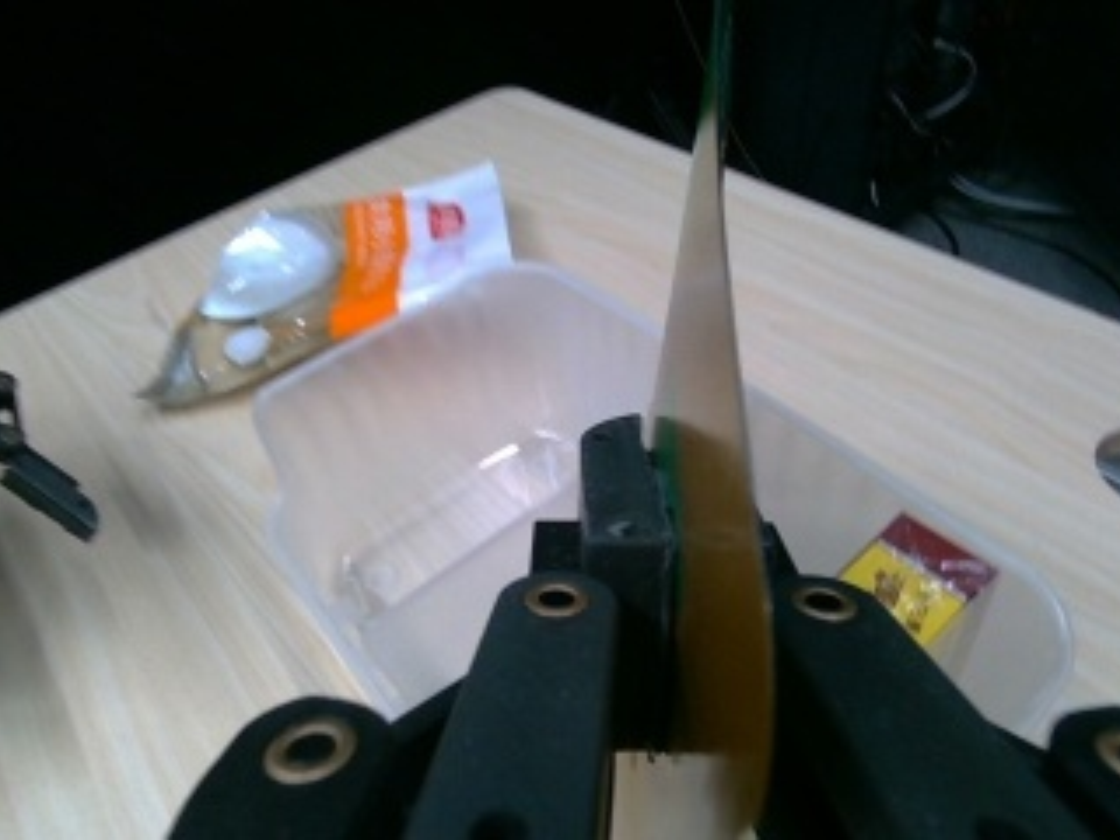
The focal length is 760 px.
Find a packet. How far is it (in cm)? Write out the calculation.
Location: (330, 267)
Edges: (174, 339), (499, 184)
Span in the image = √((499 − 174)² + (339 − 184)²) = 360 px
Physical span ≈ 20.8 cm
Distance from the camera = focal length × physical span / span in the image = 760 × 20.8 / 360 = 43.9 cm
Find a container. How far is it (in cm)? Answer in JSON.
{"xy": [418, 428], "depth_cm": 32.0}
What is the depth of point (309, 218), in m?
0.465
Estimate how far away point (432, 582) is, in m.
0.314
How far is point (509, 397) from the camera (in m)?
0.340
